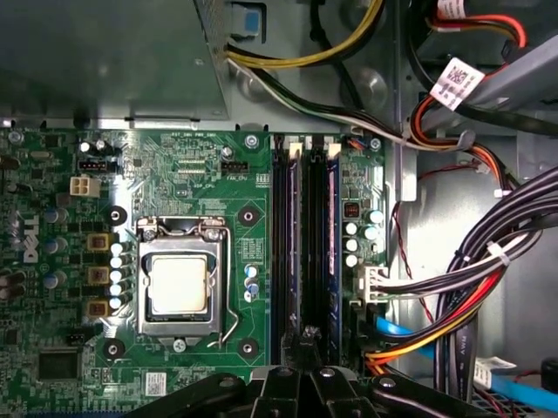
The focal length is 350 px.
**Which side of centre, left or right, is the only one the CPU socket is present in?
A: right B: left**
B

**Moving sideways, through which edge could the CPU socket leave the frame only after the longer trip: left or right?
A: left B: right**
B

